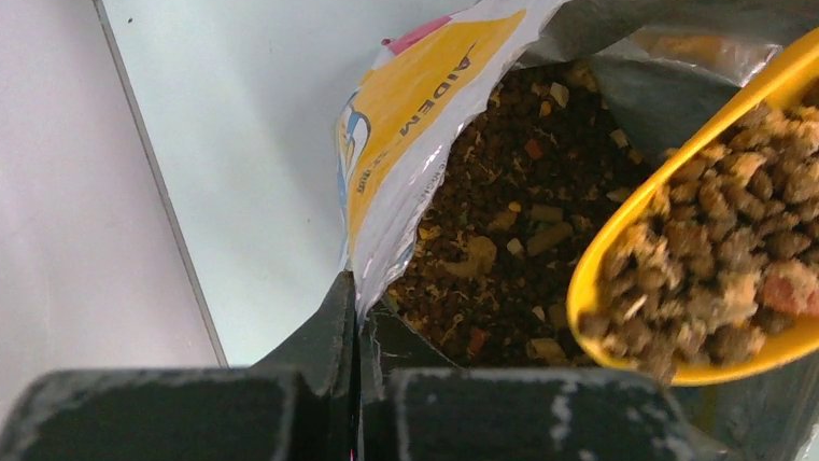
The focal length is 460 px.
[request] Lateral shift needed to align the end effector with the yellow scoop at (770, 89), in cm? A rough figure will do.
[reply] Should be 10 centimeters to the right.
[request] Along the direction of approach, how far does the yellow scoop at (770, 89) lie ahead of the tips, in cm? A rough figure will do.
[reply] Approx. 1 centimeter.
